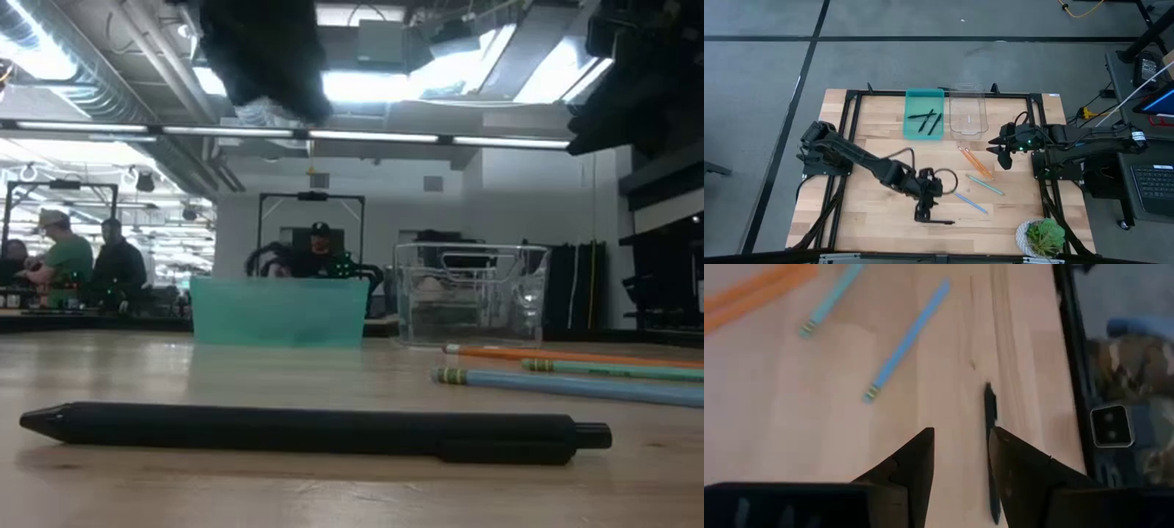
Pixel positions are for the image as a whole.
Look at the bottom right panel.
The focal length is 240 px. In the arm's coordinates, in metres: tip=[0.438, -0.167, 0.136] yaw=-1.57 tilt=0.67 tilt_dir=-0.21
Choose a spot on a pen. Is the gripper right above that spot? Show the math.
Pen: at (990, 421)
Spot straight below the gripper: (929, 458)
Offset right in the picture ≈ 0.064 m
Offset up in the picture ≈ 0.039 m
Picture right, in the arm's axes = (cos(yaw), sin(yaw)) = (cos(-1.57), sin(-1.57)) = (0.001, -1.000)
Picture up, in the arm's axes = (-sin(yaw), cos(yaw)) = (1.000, 0.001)
Move = offset right · picture right + offset up · picture up = 0.064 · (0.001, -1.000) + 0.039 · (1.000, 0.001) = (0.039, -0.064) m
Goal = tip + move = (0.438, -0.167) + (0.039, -0.064) = (0.477, -0.231) m
Length of the move = √(0.039² + (-0.064)²) = 0.075 m
Lined up (within 0.02 m)? 0.075 ≥ 0.02, so no
